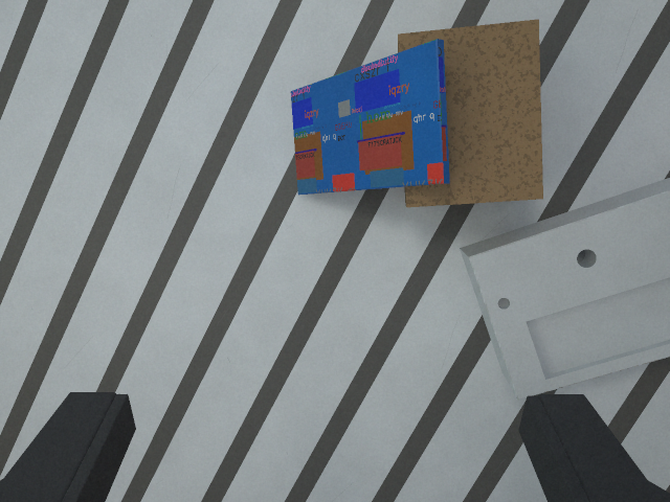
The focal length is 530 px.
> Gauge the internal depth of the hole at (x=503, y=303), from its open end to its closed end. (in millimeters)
approx. 4mm
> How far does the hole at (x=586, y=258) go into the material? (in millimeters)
approx. 13mm
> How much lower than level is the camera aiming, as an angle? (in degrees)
approx. 80°
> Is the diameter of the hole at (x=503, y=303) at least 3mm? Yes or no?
yes
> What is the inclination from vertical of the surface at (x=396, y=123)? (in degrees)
approx. 46°
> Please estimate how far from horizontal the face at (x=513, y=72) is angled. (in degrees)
approx. 0°
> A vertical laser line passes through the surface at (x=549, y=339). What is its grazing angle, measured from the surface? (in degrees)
approx. 90°
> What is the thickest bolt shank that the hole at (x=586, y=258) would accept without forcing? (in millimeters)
approx. 8mm
